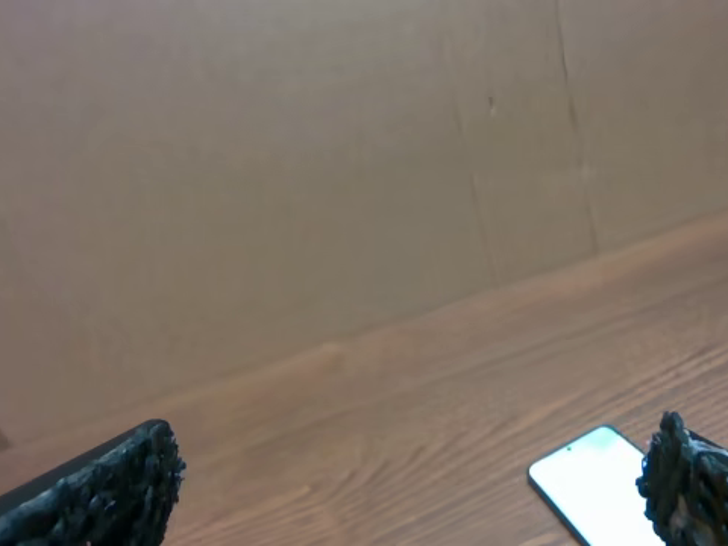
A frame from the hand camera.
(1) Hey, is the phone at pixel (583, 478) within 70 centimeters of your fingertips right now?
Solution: yes
